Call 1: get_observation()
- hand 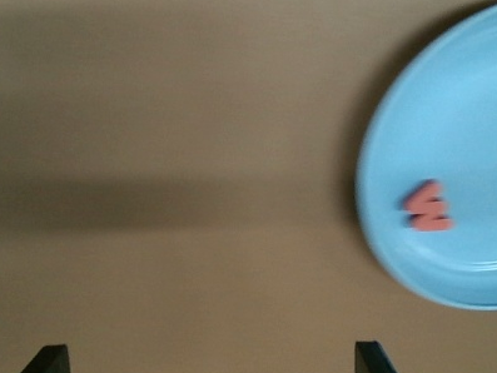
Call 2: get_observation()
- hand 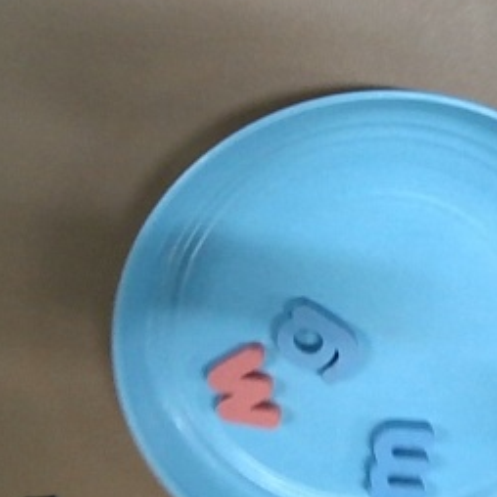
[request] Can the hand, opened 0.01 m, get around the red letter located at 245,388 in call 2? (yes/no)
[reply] No
